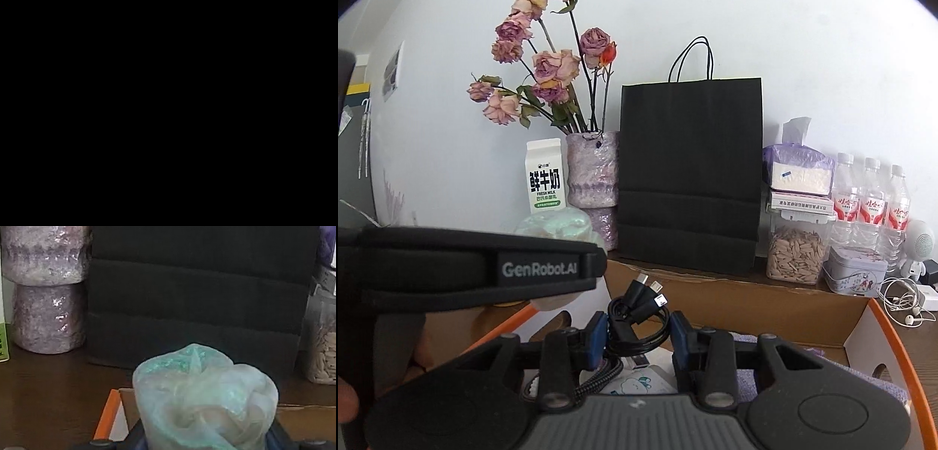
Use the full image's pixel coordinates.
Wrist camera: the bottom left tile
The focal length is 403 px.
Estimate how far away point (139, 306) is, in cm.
46.3
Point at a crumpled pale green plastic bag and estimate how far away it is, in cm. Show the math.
Location: (207, 430)
Edges: (147, 443), (269, 428)
Size in the image = sqrt((269 - 147)**2 + (443 - 428)**2) = 123 px
Real size ~ 3.9 cm
Depth = focal length * real size / size in the image = 403 * 3.9 / 123 = 12.8 cm
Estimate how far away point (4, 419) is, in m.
0.343
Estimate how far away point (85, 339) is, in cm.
51.9
